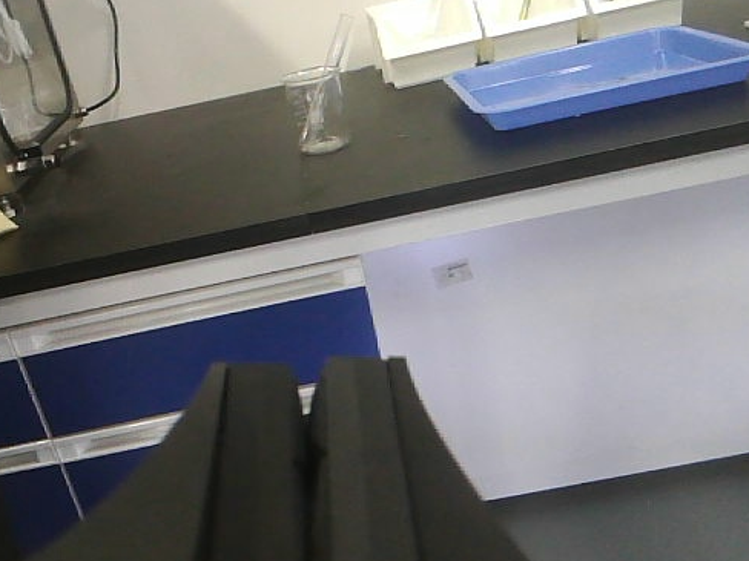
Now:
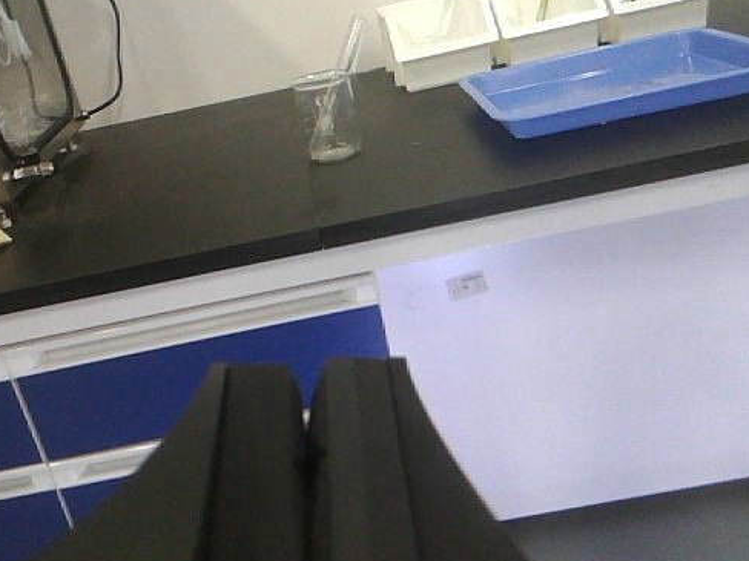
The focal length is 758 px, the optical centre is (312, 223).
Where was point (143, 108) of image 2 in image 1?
[140, 105]
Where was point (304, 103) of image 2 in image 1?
[295, 98]
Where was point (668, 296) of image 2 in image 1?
[645, 283]
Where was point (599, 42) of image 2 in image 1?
[578, 39]
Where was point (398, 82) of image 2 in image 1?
[386, 78]
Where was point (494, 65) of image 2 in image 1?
[478, 62]
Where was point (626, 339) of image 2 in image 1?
[606, 325]
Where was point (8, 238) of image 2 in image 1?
[14, 225]
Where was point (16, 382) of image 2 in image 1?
[22, 361]
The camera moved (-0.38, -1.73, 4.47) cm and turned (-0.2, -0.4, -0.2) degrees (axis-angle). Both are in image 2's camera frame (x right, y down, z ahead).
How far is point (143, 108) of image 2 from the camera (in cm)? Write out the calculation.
Same point in image 1: (140, 105)
Lens distortion: small
With the camera's turn undone = (140, 105) rotated by (0.2, 0.4, 0.2) degrees = (146, 102)
Parallax in y = 102 - 108 = -6 px, too small to triangulate
Estimated depth ≈ 145.6 cm
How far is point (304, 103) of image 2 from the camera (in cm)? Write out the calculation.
Same point in image 1: (295, 98)
Lens distortion: small
With the camera's turn undone = (295, 98) rotated by (0.2, 0.4, 0.2) degrees = (301, 95)
Parallax in y = 95 - 103 = -8 px, too small to triangulate
Estimated depth ≈ 91.5 cm
